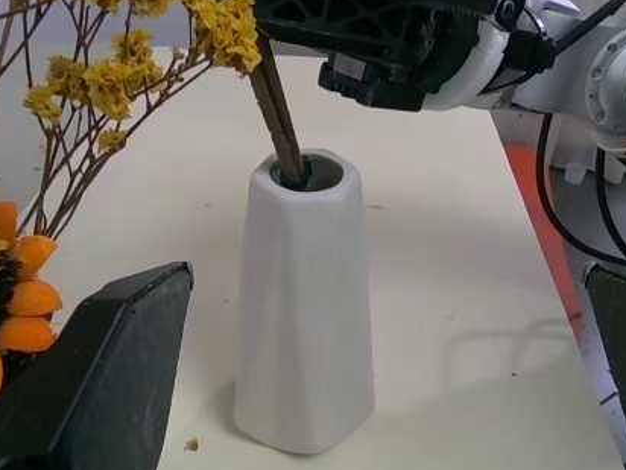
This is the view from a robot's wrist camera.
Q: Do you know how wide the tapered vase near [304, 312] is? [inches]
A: 2.3
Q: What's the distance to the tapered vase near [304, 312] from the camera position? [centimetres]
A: 25.7
